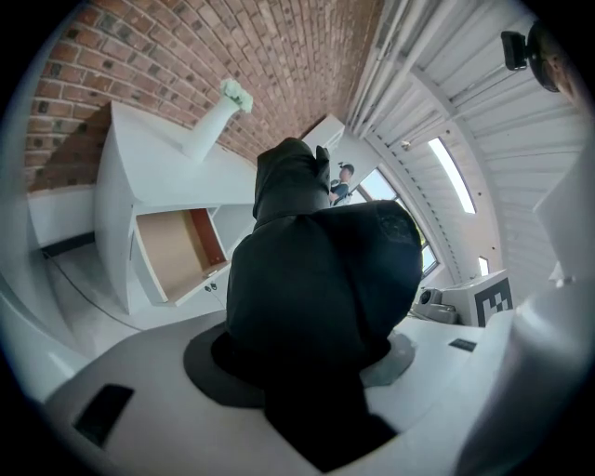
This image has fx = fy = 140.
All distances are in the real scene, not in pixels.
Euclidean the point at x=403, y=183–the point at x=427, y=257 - 240 centimetres
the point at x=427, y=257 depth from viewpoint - 332 centimetres
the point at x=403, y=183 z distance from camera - 270 centimetres
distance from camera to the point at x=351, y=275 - 8 centimetres
